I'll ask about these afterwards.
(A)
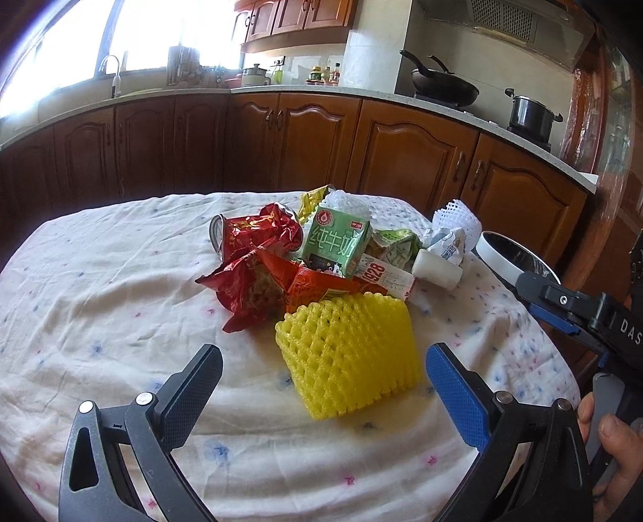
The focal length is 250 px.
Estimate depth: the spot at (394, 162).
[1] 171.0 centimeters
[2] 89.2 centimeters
[2]
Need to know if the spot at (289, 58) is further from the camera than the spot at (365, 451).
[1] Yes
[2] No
[1]
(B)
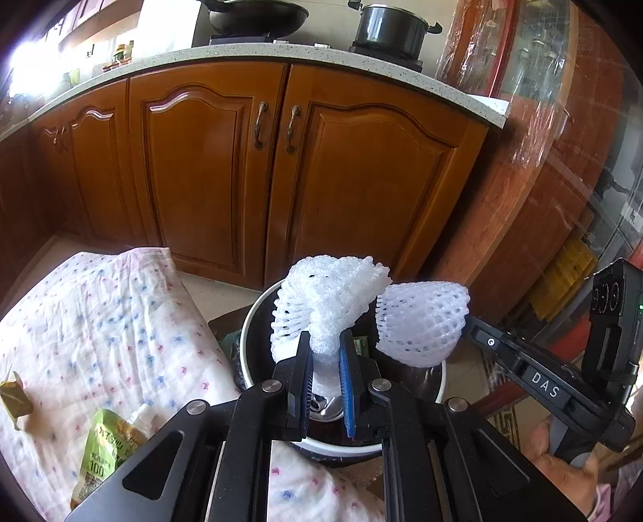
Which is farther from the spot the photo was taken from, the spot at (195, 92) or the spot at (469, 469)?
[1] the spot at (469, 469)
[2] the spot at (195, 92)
[2]
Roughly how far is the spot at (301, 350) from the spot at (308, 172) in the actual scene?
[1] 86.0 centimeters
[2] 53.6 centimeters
[2]
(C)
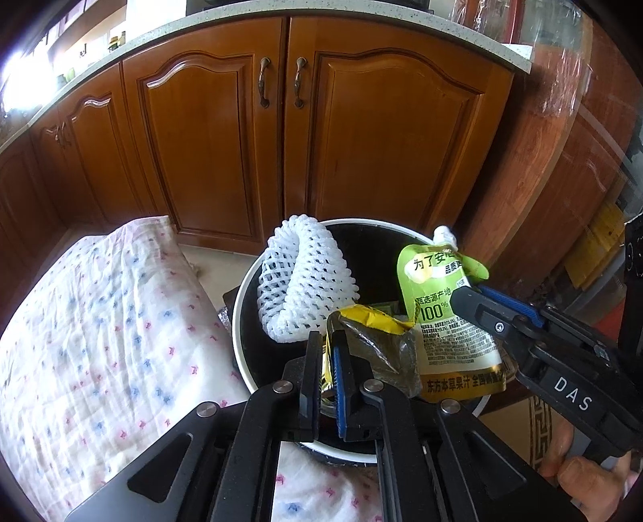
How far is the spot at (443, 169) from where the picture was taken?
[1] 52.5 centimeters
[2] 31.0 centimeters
[1]
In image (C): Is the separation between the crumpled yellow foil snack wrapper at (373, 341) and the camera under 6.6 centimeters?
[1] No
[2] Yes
[1]
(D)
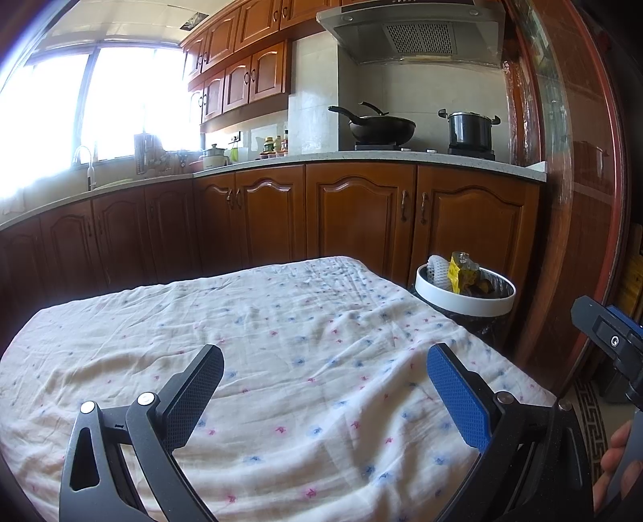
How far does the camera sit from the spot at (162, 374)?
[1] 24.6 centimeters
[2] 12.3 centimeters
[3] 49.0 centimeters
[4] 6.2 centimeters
[1]
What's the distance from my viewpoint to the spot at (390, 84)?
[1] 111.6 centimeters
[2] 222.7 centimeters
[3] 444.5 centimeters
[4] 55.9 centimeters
[1]
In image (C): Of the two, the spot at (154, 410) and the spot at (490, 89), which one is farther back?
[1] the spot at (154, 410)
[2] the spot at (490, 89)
[2]
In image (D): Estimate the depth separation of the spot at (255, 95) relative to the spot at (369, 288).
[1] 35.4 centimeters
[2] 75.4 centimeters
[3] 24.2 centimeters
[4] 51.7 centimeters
[2]
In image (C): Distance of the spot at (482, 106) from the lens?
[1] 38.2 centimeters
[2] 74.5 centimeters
[1]
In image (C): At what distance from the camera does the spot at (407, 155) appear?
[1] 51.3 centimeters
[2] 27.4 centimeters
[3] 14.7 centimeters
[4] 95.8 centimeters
[1]
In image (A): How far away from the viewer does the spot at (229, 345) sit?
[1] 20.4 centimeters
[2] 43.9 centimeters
[1]
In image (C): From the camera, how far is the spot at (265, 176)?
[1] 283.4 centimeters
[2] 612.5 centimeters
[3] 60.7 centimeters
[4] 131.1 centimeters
[3]
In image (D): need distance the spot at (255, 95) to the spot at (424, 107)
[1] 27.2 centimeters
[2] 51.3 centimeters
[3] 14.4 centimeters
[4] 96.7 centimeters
[4]
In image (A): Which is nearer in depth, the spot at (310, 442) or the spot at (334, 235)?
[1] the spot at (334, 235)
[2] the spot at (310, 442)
[2]
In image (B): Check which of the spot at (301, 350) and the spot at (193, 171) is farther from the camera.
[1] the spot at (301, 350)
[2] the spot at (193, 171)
[2]
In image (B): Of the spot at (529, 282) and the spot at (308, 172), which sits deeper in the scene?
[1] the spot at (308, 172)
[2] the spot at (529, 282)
[2]
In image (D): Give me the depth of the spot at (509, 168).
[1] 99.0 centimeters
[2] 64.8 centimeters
[2]
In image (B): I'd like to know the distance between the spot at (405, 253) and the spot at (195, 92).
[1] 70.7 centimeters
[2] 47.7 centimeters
[1]
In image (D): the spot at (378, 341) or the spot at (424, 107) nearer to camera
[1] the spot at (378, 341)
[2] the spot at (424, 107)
[1]
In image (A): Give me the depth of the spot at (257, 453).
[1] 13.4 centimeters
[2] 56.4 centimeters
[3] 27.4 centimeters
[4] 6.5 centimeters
[1]
